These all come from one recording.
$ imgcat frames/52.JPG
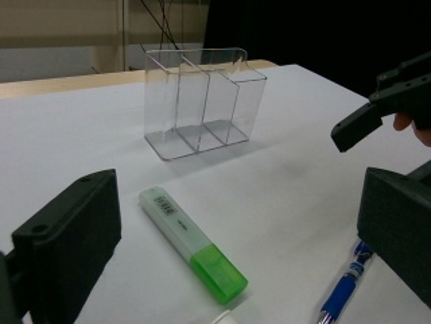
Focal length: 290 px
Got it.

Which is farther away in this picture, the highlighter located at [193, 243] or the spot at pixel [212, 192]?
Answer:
The spot at pixel [212, 192], it's more distant.
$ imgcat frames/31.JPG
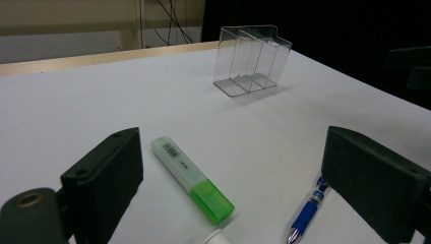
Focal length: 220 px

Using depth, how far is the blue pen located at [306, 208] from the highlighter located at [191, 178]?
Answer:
I'd say 11.8cm.
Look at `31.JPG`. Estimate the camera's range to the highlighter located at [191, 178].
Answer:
It's about 22.1cm away.
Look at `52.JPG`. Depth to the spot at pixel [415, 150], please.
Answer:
Estimated at 44.6cm.
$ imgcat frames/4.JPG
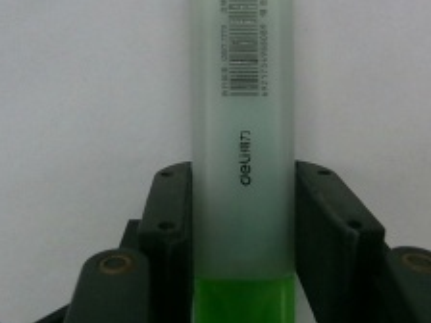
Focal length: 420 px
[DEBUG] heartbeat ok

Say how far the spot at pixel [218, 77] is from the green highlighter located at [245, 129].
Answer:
It comes to 1.2cm.
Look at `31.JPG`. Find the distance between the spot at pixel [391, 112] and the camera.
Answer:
Its depth is about 43.4cm.
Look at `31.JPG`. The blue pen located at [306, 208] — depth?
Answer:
The depth is 21.7cm.
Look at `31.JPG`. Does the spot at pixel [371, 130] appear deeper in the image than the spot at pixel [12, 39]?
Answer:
no
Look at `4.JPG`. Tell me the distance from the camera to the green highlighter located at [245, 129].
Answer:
That's 8.4cm.
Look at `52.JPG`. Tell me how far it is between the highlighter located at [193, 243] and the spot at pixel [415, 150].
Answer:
Somewhere around 40.2cm.
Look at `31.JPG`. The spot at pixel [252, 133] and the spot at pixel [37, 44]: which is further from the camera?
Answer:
Farther: the spot at pixel [37, 44]
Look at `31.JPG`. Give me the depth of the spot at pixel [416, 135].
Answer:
The spot at pixel [416, 135] sits about 38.0cm away.
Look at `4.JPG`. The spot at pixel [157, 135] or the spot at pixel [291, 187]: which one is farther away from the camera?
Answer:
It's the spot at pixel [157, 135].
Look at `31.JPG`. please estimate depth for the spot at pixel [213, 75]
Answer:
That's 40.8cm.
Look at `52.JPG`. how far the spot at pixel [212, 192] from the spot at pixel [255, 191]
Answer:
I get 4.7cm.
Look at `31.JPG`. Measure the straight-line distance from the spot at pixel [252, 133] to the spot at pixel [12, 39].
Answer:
I get 229.4cm.
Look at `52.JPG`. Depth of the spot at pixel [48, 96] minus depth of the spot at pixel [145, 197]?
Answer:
Depth difference is 13.9cm.
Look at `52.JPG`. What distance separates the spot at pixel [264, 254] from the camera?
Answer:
24.5cm.
